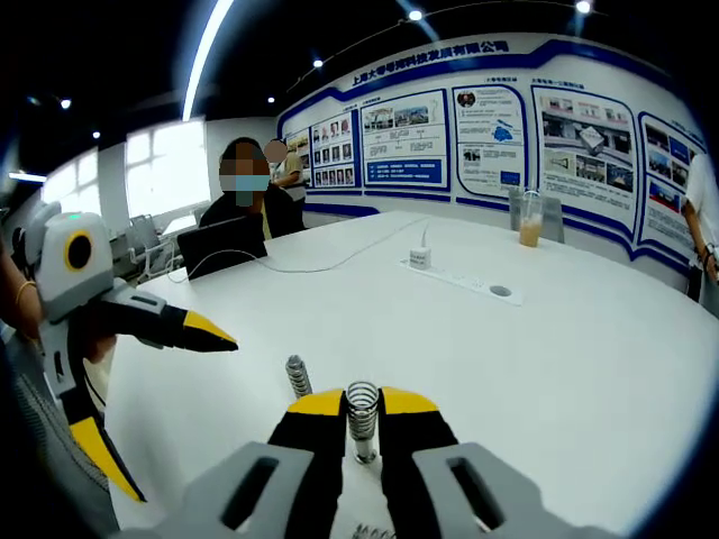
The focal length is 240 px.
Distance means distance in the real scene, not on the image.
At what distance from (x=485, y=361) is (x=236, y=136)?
5.126 meters

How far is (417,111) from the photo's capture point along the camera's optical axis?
76.08 inches

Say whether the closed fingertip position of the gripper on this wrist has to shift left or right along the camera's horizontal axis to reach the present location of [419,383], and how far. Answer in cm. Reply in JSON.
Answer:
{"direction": "right", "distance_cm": 5.0}

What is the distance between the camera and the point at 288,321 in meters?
0.315

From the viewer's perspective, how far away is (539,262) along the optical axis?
485mm

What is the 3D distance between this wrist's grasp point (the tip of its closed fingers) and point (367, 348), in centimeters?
13.6

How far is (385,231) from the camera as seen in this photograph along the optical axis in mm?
759

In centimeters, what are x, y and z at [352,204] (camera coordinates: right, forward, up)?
(-15.7, 316.6, 100.9)

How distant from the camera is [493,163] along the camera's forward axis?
5.386ft

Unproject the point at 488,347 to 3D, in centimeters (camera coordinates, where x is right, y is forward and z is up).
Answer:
(14.7, 24.3, -8.2)

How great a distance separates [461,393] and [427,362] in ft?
0.176

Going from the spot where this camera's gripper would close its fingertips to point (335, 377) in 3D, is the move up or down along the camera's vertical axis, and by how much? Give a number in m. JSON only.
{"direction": "down", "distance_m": 0.038}

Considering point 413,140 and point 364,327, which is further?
point 413,140

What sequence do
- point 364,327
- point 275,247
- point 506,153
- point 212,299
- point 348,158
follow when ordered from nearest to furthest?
1. point 364,327
2. point 212,299
3. point 275,247
4. point 506,153
5. point 348,158

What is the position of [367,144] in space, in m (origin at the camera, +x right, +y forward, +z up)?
(0.054, 2.561, 1.631)

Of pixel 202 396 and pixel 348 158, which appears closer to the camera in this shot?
pixel 202 396

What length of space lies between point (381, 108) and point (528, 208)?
2.409m

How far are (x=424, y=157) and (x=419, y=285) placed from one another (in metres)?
2.178

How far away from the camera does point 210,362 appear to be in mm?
230

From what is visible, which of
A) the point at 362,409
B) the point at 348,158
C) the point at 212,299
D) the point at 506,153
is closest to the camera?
the point at 362,409

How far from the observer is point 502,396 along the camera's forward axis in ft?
0.573

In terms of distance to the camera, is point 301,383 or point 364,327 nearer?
point 301,383

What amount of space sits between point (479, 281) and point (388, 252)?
23.7 centimetres

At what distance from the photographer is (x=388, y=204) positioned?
8.897 feet

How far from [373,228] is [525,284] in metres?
0.543

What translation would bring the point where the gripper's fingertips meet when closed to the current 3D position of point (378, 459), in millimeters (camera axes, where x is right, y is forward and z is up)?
(7, 11, -73)

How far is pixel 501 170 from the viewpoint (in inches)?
63.56
